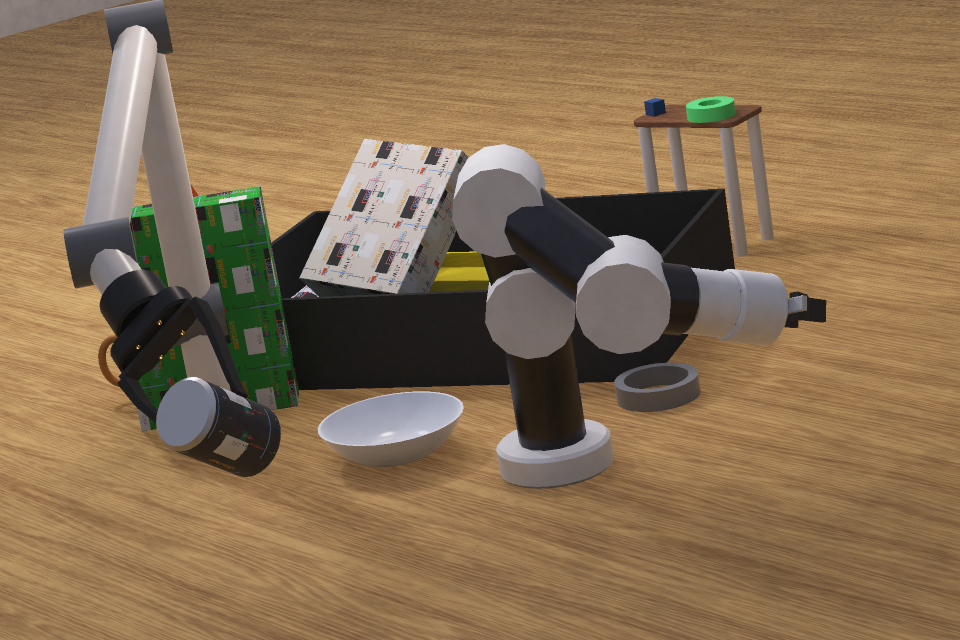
In terms of distance to the camera, which is greater: the bowl at (x=392, y=427) or the can at (x=218, y=427)?
(A) the can
(B) the bowl
B
what is distance of the block at (x=655, y=107) to the camera
(A) 0.92 meters
(B) 1.42 meters
(C) 2.19 meters
(D) 3.38 meters
D
How far is it from the box at (x=387, y=222) over to point (x=866, y=26)?
(A) 1.80 meters
(B) 3.40 meters
A
what is distance of the box at (x=387, y=222) to the camera
(A) 1.44 meters
(B) 2.12 meters
(C) 0.98 meters
(D) 3.11 meters
D
Work out whether point (x=671, y=297) or point (x=626, y=229) is the more distant one.
(A) point (x=626, y=229)
(B) point (x=671, y=297)
A
Could you estimate how much farther point (x=866, y=26) is from the camera than point (x=373, y=569)?
(A) 2.13 meters
(B) 4.31 meters
A
